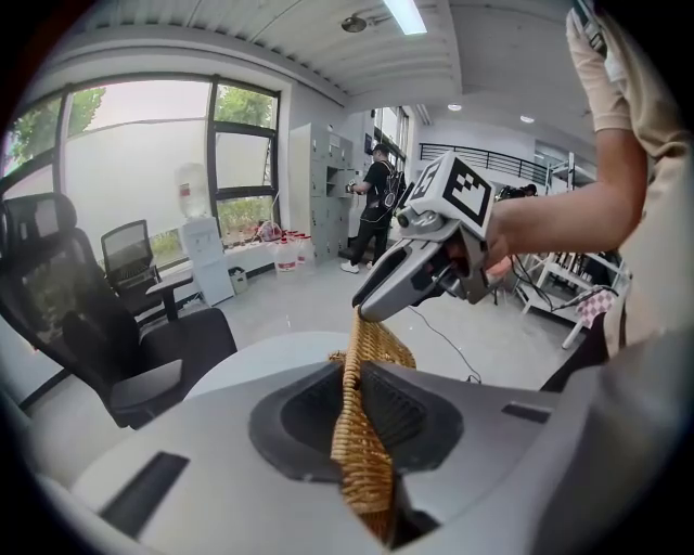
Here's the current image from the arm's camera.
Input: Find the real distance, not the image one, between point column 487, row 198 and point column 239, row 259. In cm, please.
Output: 228
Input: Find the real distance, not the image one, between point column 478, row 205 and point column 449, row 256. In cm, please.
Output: 6
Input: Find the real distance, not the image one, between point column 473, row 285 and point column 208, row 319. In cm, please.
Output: 97
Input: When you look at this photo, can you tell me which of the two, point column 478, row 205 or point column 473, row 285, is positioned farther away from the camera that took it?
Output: point column 473, row 285
